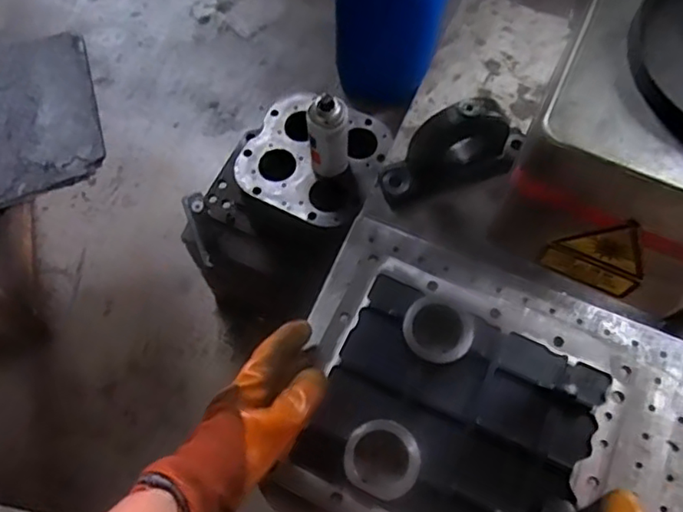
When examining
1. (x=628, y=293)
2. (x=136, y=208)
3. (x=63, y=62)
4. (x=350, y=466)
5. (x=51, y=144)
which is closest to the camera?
(x=628, y=293)

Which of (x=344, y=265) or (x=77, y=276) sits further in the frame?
(x=77, y=276)

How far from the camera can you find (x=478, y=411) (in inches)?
18.77

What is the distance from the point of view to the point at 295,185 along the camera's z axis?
38.01 inches

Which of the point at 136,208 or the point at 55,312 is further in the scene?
the point at 136,208

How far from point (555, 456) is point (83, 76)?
1.003m

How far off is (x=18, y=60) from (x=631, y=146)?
1.170m

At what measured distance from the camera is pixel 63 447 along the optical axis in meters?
1.256

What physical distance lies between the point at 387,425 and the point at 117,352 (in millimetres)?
993

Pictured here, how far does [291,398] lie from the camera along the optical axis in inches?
16.16

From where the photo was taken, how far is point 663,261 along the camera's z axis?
0.831ft

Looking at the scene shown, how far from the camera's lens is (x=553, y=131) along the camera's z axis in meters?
0.222

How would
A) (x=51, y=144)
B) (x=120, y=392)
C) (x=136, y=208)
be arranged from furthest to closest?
(x=136, y=208)
(x=120, y=392)
(x=51, y=144)

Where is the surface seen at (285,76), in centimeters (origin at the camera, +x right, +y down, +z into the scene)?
(-15.0, -48.5, 162.0)

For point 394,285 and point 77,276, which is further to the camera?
point 77,276

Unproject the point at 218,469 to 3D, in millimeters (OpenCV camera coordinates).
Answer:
(-76, 132, 370)

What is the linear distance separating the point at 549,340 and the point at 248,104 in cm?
125.1

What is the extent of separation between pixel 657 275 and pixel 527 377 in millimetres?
241

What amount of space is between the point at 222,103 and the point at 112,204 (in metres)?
0.393

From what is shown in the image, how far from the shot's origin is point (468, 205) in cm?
56.5

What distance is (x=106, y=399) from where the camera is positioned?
1286 millimetres

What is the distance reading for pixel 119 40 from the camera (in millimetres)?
1713

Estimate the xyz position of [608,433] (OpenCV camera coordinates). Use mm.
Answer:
(211, 141, 476)
